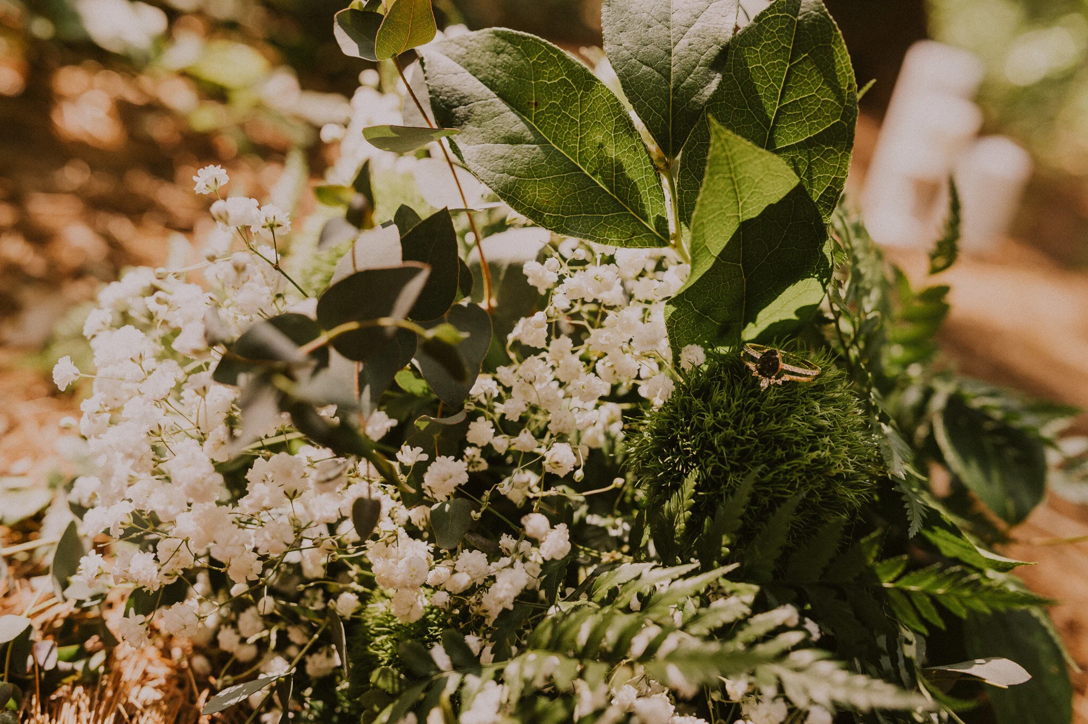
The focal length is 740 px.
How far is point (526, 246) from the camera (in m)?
0.215
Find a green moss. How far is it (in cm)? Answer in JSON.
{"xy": [758, 440], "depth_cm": 18.6}
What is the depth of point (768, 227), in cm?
17.9
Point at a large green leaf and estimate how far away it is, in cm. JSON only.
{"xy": [546, 136], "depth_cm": 19.4}
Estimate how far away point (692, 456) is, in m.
0.191
